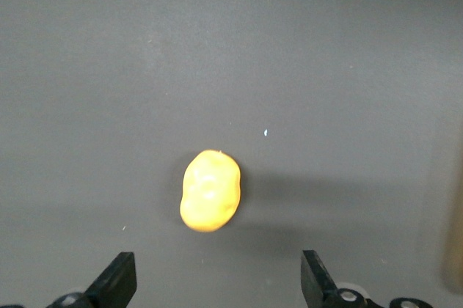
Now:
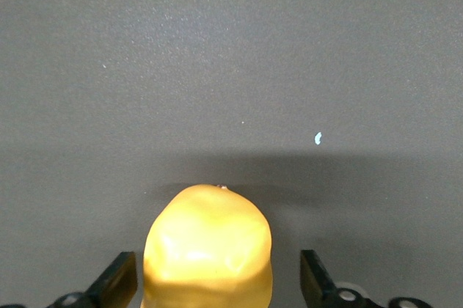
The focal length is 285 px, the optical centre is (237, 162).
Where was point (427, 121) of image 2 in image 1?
[316, 127]
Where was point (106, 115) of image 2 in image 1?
[166, 117]
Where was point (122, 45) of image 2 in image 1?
[176, 85]
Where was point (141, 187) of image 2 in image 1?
[180, 152]
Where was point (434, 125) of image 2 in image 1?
[319, 129]
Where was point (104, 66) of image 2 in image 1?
[167, 94]
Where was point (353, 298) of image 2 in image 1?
on the gripper
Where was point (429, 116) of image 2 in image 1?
[317, 125]
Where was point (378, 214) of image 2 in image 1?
[294, 171]
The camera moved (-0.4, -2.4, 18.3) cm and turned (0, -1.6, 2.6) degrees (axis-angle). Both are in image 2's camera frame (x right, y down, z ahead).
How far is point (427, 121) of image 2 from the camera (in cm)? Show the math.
Same point in image 1: (316, 127)
Lens distortion: small
Without the rotation = (316, 127) rotated by (0, 1.6, -2.6) degrees = (323, 123)
Shift in x = 323 − 427 = -104 px
Pixels from centre = 323 − 237 = 86 px
Depth = (focal length × move right − pixels from centre × move ahead) / shift = (285 × (-0.4) − 86 × 18.3) / (-104) = (-114 − 1573.8) / (-104) = -1687.8 / (-104) = 16.2 cm
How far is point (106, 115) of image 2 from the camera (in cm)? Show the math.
Same point in image 1: (166, 117)
Lens distortion: small
Without the rotation = (166, 117) rotated by (0, 1.6, -2.6) degrees = (172, 120)
Shift in x = 172 − 106 = 66 px
Pixels from centre = 172 − 237 = -65 px
Depth = (focal length × move right − pixels from centre × move ahead) / shift = (285 × (-0.4) − (-65) × 18.3) / 66 = (-114 − (-1189.5)) / 66 = 1075.5 / 66 = 16.3 cm
